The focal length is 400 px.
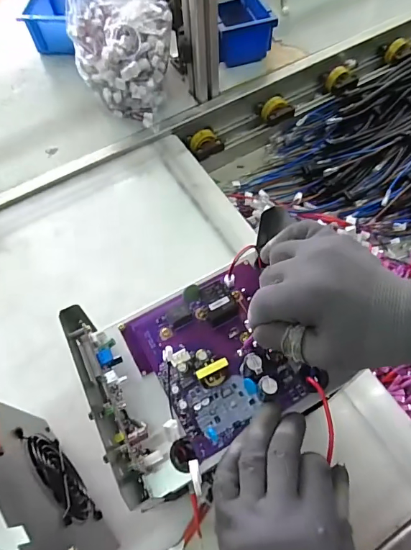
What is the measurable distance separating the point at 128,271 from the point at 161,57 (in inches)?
12.80

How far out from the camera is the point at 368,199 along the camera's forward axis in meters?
0.64

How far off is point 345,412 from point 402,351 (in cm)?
23.4

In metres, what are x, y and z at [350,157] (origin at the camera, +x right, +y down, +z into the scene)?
(0.245, -0.198, 0.681)

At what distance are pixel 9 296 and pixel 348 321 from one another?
442mm

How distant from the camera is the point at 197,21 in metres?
0.57

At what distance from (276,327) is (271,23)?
0.60 meters

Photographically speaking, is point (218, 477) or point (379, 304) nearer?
point (379, 304)

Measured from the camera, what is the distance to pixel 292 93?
76.5 centimetres

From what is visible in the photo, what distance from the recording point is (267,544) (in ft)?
0.82

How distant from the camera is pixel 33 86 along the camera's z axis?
74.2cm

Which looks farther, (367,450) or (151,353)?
(367,450)

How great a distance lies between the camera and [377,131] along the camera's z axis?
71.9cm

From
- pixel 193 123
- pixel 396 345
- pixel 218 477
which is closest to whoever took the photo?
pixel 396 345

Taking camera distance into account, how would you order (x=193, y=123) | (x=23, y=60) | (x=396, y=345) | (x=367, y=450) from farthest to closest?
1. (x=23, y=60)
2. (x=193, y=123)
3. (x=367, y=450)
4. (x=396, y=345)

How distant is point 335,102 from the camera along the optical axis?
726 millimetres

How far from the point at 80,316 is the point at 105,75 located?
0.42 meters

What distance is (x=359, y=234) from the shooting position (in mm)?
613

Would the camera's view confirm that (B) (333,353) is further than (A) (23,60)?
No

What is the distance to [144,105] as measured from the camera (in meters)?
0.64

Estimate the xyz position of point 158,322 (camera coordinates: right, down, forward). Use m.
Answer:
(-0.042, 0.042, 0.357)

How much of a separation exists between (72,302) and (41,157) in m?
0.27

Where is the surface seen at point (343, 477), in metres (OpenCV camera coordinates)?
(0.101, 0.148, 0.295)
